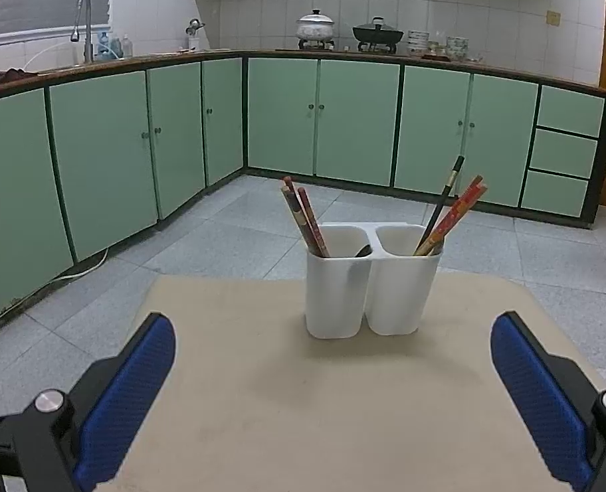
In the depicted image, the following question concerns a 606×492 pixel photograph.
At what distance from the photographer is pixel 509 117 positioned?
5.911 feet

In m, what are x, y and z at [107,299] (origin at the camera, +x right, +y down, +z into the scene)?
(-0.705, 0.203, 1.350)

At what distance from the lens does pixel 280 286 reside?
57.9 centimetres

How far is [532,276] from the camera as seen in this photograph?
150.2 cm

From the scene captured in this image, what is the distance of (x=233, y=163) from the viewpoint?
7.892 feet

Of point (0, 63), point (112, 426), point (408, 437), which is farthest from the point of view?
point (0, 63)

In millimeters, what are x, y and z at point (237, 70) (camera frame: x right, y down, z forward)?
(-395, -1010, 2200)

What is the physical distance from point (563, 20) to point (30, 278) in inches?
119.46

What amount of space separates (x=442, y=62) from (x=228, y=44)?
5.543ft

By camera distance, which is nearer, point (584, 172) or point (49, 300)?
point (49, 300)

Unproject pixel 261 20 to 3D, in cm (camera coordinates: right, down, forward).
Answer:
(-32.3, -160.4, 259.5)

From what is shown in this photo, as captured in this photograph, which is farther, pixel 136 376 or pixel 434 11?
pixel 434 11

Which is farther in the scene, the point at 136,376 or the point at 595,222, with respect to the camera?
the point at 595,222

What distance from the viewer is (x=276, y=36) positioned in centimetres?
260.8

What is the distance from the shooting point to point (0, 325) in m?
1.134

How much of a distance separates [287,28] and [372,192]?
133.2cm

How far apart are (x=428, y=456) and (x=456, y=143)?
6.332 ft

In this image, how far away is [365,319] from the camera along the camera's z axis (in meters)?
0.512

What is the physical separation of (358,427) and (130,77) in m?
1.544

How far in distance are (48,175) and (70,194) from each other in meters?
0.129

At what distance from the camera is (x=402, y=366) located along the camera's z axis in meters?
0.440

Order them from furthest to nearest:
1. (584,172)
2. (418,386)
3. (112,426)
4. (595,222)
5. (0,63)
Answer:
1. (595,222)
2. (584,172)
3. (0,63)
4. (418,386)
5. (112,426)

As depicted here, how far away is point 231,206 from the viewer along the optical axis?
2117mm
